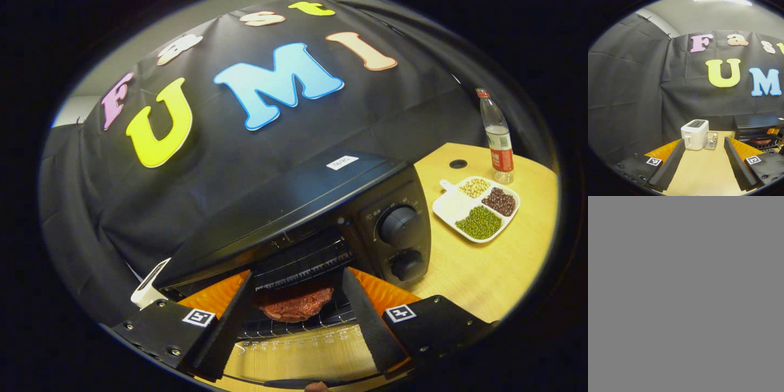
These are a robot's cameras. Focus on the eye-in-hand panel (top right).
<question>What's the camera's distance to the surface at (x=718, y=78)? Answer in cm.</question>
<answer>Close to 77.5cm.</answer>
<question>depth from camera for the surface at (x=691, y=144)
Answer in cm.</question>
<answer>I'd estimate 46.6cm.</answer>
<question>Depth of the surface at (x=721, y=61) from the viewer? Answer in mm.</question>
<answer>Around 779mm.</answer>
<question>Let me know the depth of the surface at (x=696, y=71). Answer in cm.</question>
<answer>About 87.4cm from the camera.</answer>
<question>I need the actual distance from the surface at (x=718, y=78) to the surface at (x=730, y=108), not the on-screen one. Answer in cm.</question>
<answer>It's about 34.4cm.</answer>
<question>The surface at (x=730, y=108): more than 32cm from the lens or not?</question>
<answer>Yes.</answer>
